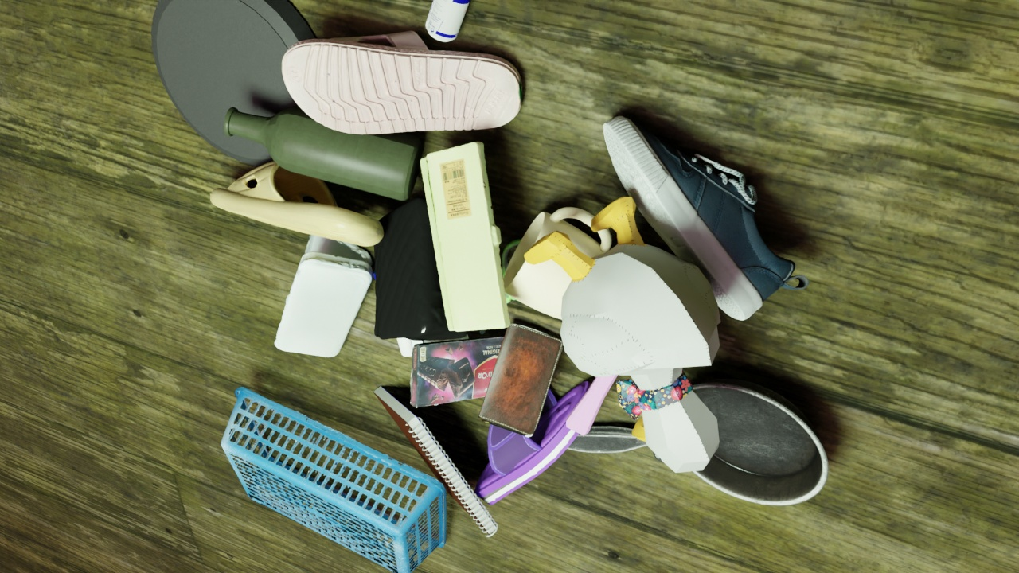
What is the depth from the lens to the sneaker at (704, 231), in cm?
68.6
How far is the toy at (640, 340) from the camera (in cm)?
67.4
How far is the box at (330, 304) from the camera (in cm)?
96.9
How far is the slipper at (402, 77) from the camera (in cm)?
74.2
